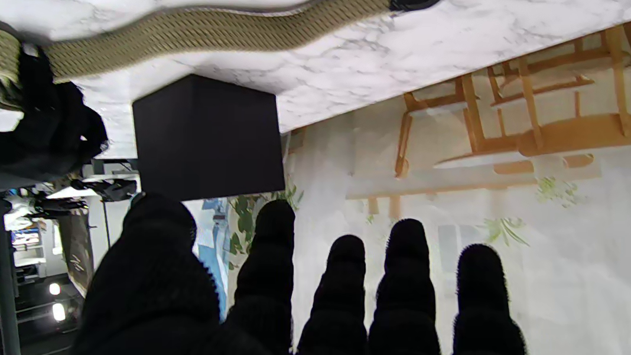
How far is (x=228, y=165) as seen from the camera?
0.411 metres

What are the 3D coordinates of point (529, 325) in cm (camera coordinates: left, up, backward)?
(-37.2, -25.8, -54.6)

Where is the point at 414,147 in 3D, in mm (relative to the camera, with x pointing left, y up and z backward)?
(-218, 65, -702)

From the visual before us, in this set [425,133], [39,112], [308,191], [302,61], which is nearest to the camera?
[39,112]

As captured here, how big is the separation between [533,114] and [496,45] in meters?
0.264

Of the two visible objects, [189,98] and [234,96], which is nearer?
[189,98]

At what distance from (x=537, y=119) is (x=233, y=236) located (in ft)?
3.175

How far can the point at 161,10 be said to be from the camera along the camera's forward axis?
0.815ft

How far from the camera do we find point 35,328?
4.592m

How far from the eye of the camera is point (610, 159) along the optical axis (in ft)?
1.632

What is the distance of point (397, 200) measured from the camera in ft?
2.339

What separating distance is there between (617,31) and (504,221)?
0.353 metres

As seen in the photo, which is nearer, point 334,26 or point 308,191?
point 334,26

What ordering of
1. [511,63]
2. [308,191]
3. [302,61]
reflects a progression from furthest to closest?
[308,191] > [511,63] > [302,61]

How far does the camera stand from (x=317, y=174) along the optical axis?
0.878 metres

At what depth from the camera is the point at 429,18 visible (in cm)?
29.7

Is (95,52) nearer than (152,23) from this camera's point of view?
No

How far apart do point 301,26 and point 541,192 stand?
52.1cm

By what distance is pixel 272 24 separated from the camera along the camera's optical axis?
26.0 cm

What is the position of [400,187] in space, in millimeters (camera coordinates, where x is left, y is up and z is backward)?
(-190, -22, -712)

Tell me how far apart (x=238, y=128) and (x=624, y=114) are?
59.7cm

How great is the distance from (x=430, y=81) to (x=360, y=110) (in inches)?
12.72

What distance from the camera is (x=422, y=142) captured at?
27.22 inches
